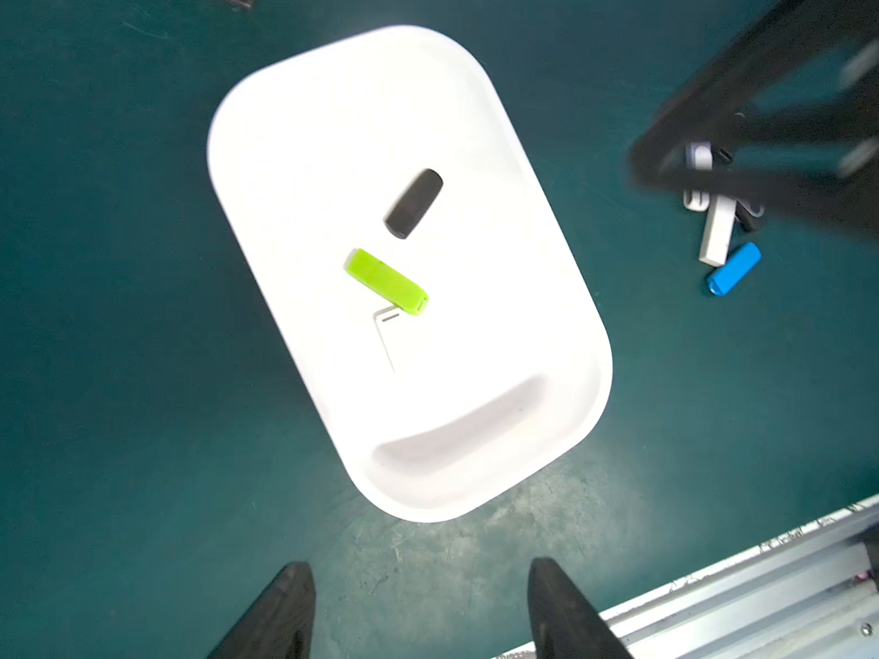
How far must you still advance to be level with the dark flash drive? Estimated 0.213 m.
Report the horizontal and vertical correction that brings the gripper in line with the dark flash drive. 0.003 m left and 0.055 m up, then it's aligned.
